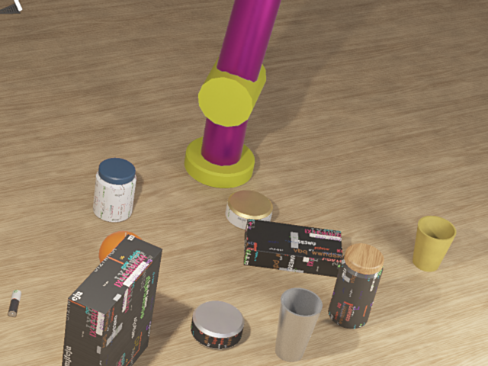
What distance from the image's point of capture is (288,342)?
1847mm

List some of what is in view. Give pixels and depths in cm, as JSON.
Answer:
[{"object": "can", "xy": [217, 325], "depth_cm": 186.8}]

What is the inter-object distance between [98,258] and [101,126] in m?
0.401

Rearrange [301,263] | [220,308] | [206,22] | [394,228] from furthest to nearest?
[206,22], [394,228], [301,263], [220,308]

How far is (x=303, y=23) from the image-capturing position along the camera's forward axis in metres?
2.803

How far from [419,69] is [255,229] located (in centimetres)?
82.7

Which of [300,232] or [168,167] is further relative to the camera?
[168,167]

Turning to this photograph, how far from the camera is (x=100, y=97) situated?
2.406 metres

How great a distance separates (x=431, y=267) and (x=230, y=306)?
0.419 metres

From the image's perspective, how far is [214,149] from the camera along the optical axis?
2.200 m

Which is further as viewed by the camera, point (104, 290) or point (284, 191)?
point (284, 191)

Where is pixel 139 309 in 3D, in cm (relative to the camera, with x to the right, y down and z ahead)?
(-15.7, 19.0, 173.9)

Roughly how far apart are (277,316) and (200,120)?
1.915 feet

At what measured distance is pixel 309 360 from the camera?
188.7 cm

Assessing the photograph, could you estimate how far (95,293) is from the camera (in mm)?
1632

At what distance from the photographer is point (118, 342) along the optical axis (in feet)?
5.597

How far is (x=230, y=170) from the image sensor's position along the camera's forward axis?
2.212m

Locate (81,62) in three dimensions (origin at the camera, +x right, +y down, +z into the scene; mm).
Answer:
(-349, -260, 2504)
